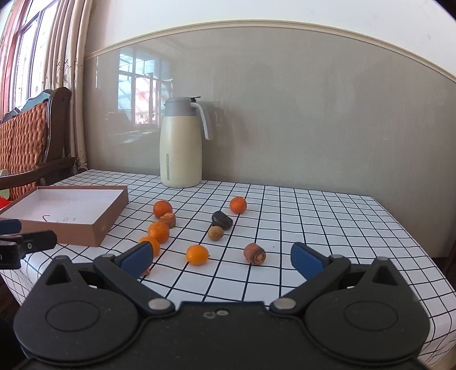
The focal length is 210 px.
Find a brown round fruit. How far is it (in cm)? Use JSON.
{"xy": [215, 232], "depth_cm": 36.9}
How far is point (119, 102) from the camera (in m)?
0.743
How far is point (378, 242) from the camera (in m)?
0.350
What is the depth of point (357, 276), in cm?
7.5
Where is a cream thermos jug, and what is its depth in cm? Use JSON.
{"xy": [182, 142], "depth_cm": 59.4}
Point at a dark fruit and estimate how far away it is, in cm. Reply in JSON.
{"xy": [221, 220], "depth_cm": 40.4}
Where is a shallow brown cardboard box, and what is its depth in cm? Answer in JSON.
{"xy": [111, 213], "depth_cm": 40.2}
